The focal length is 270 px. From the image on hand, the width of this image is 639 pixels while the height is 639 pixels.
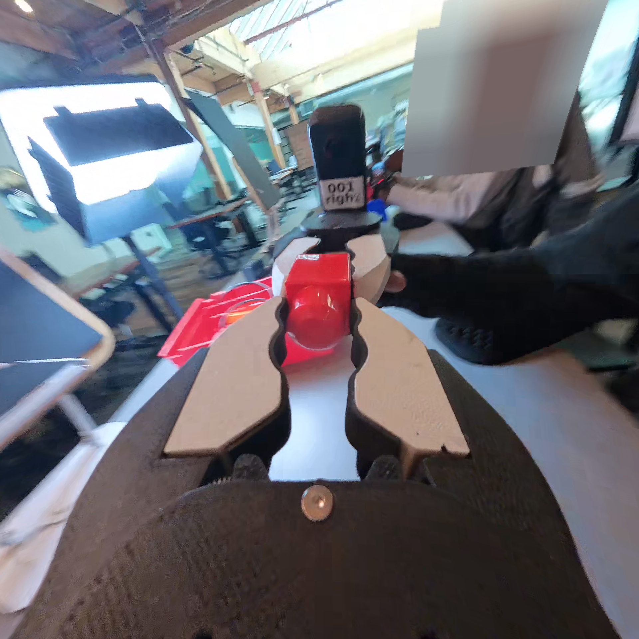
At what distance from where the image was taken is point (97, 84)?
0.36m

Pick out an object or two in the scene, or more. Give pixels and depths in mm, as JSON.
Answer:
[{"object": "red block", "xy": [319, 294], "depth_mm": 121}]

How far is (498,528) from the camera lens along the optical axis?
4.9cm

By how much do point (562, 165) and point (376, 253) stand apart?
952 mm

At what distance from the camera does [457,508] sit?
0.05 meters

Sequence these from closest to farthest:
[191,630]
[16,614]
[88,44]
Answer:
[191,630], [16,614], [88,44]

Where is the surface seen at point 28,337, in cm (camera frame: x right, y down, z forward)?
(-38.2, 2.4, 35.2)

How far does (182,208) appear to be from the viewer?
3489 millimetres

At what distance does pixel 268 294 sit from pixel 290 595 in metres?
0.61

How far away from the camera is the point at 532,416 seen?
299 mm

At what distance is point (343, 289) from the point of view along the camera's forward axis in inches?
4.92

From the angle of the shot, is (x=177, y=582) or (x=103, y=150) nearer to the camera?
(x=177, y=582)

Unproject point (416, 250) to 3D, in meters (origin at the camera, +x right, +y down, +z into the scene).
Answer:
(0.273, -0.193, 0.754)

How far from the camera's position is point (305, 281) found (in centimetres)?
12.5

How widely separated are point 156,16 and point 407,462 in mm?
6216

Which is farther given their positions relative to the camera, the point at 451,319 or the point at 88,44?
the point at 88,44

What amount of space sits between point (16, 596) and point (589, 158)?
54.21 inches

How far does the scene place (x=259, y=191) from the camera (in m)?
1.06
